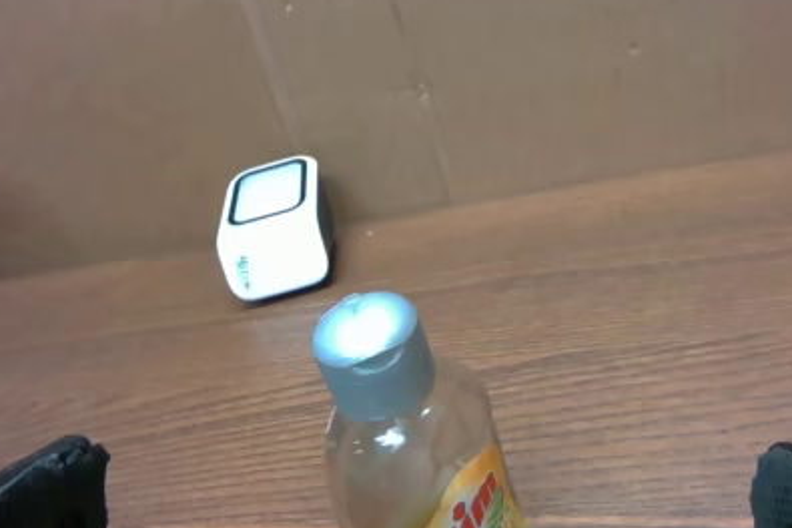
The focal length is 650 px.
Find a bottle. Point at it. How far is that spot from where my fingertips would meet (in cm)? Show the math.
Where the fingertips would meet: pixel (442, 473), depth ≈ 9.5 cm
Bottle: pixel (420, 484), depth ≈ 18.6 cm
Ahead = object depth − fingertip depth = 18.6 − 9.5 = 9.1 cm
Right of the fingertips ≈ -0.7 cm
Down from the fingertips ≈ 3.7 cm
Distance = √(ahead² + right² + down²) = √(9.1² + (-0.7)² + 3.7²) = 9.8 cm
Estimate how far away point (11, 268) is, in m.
0.830
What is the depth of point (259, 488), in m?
0.368
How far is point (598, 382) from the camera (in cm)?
37.3
